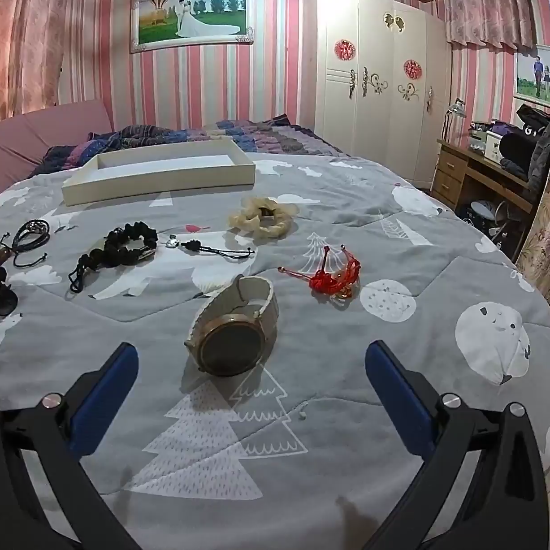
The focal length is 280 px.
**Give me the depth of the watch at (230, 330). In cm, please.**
15.4 centimeters from the camera.

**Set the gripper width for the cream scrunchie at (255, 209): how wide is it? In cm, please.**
6.3 centimeters or so.

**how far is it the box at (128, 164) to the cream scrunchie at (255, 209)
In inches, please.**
I get 16.2 inches.

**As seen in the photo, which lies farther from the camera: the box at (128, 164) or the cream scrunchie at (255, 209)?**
It's the box.

